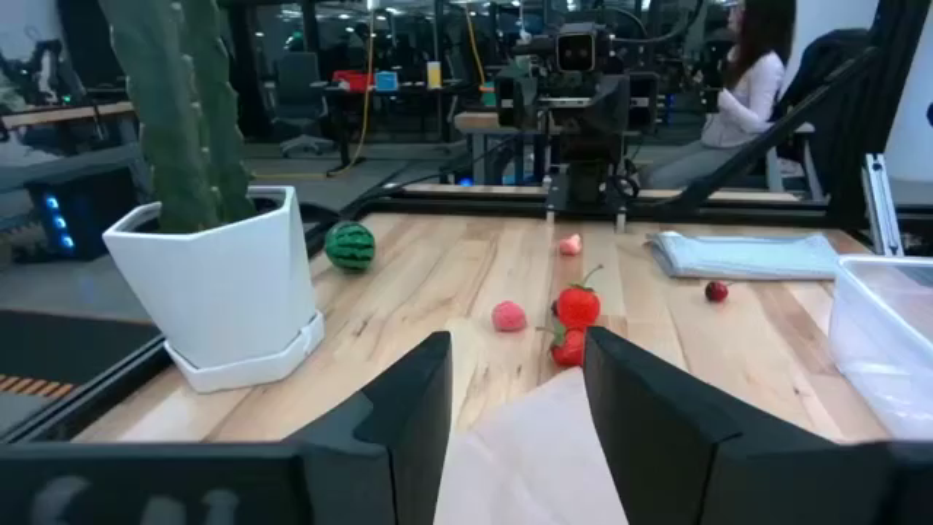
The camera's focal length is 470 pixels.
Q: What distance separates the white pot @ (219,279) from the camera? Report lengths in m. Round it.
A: The depth is 0.34 meters.
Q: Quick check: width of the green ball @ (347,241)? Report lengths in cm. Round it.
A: Close to 6 centimeters.
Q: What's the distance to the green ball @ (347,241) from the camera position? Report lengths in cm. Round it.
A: 57 centimeters or so.
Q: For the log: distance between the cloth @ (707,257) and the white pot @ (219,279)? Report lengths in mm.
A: About 511 millimeters, straight-line.
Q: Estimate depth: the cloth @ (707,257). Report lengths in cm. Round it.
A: The cloth @ (707,257) sits about 56 centimeters away.
